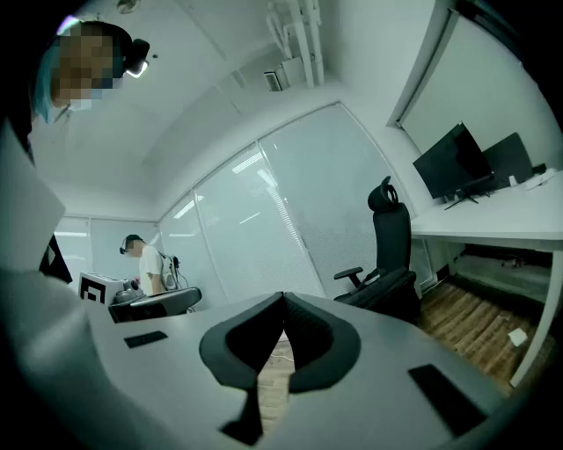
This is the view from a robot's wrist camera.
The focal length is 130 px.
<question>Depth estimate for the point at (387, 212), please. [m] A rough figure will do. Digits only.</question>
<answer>0.68</answer>
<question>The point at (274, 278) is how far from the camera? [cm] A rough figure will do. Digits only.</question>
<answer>142</answer>
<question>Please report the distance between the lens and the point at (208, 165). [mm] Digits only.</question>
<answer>1761</answer>
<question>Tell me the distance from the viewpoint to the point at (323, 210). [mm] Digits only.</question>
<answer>1316</answer>
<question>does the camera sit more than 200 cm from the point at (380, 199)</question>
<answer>No</answer>
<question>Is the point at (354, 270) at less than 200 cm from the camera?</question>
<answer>Yes</answer>
